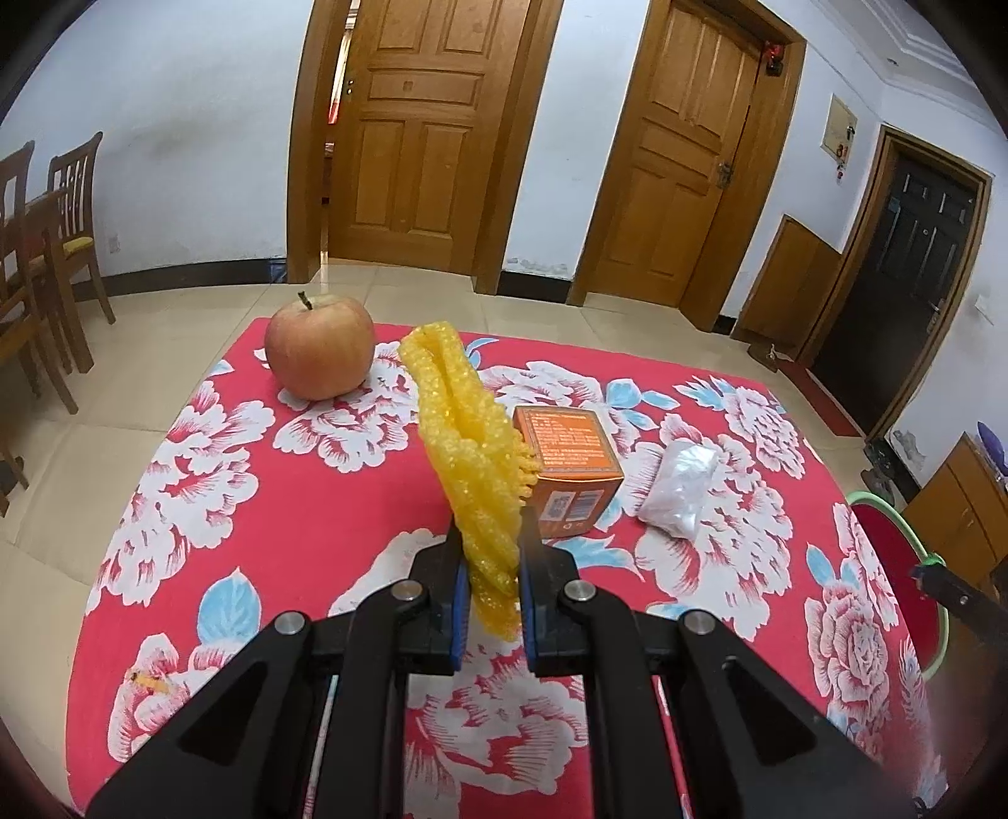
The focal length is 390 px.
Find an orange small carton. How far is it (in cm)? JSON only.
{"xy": [583, 476], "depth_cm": 16.4}
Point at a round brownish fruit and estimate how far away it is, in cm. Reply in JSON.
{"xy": [320, 339], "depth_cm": 19.5}
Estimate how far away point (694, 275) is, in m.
2.068
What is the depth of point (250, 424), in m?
0.202
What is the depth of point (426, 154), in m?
1.478
